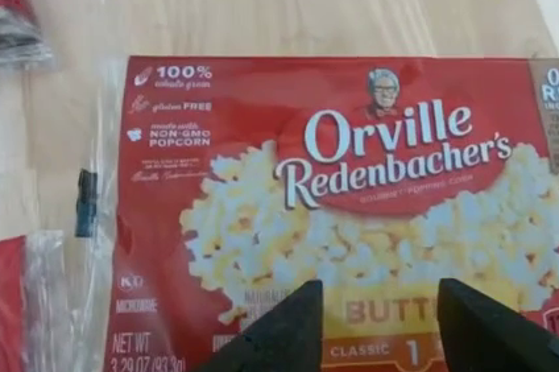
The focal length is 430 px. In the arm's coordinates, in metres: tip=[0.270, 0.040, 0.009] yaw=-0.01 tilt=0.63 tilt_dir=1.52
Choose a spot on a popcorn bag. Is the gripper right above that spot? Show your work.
Popcorn bag: at (389, 207)
Going straight down, the gripper lands at: (376, 297)
Gap right in the picture ≈ 0.004 m
Gap up in the picture ≈ 0.025 m
Picture right, in the arm's axes = (cos(yaw), sin(yaw)) = (cos(-0.01), sin(-0.01)) = (1.000, -0.010)
Picture up, in the arm's axes = (-sin(yaw), cos(yaw)) = (0.010, 1.000)
Move = gap right × picture right + gap up × picture up = 0.004 × (1.000, -0.010) + 0.025 × (0.010, 1.000) = (0.004, 0.025) m
New position = tip + move = (0.270, 0.040) + (0.004, 0.025) = (0.274, 0.065) m
Distance to move = √(0.004² + 0.025²) = 0.025 m
Lined up (within 0.02 m)? 0.025 ≥ 0.02, so no
